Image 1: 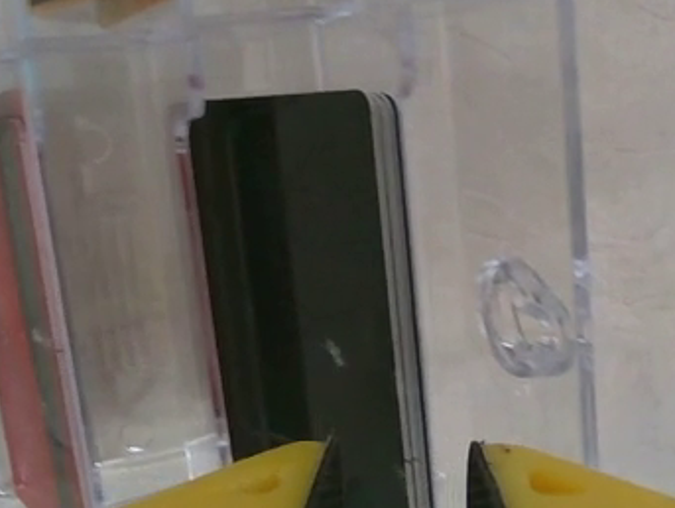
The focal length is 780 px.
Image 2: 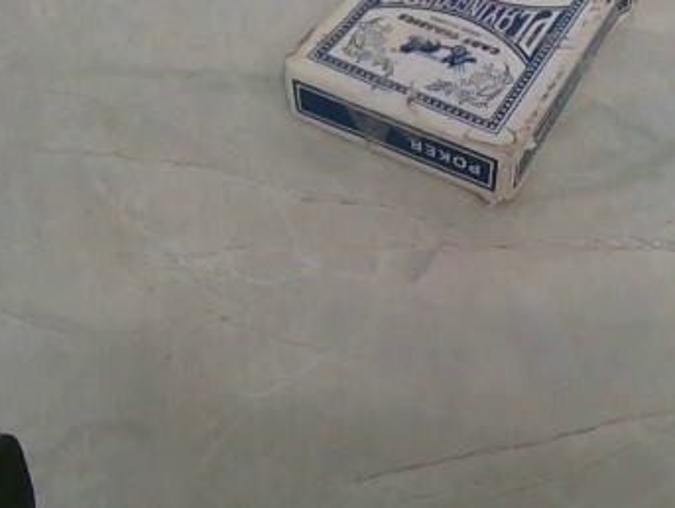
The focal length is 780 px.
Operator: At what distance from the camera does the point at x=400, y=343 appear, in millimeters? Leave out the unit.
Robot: 173
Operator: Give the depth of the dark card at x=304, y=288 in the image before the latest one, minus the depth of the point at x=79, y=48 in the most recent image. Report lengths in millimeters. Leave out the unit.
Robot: -127
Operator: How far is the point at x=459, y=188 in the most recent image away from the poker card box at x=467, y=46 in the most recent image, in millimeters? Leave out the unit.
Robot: 38
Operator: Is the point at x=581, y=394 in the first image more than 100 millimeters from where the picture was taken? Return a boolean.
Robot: True
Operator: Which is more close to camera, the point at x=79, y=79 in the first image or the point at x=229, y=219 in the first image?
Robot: point at x=229, y=219 in the first image
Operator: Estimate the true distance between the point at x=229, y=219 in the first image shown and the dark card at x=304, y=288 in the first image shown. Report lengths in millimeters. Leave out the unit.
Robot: 19
